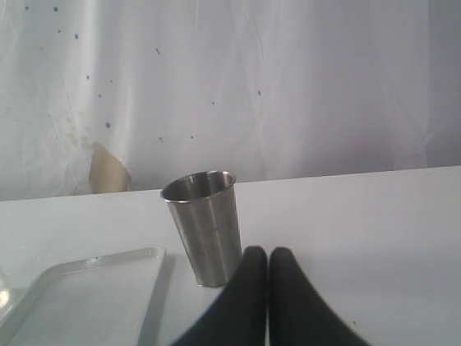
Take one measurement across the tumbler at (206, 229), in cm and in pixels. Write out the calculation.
Real size ≈ 6.1 cm
Opposite edges: (182, 240), (236, 217)
Size in the image = √((236 - 182)² + (240 - 217)²) = 59 px
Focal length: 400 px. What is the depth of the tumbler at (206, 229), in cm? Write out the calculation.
Distance = focal length · real size / size in the image = 400 · 6.1 / 59 = 41.4 cm
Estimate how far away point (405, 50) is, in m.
0.619
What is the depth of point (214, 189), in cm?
49.0
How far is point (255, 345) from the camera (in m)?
0.071
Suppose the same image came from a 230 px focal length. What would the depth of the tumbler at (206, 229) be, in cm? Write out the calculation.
Distance = focal length · real size / size in the image = 230 · 6.1 / 59 = 23.8 cm
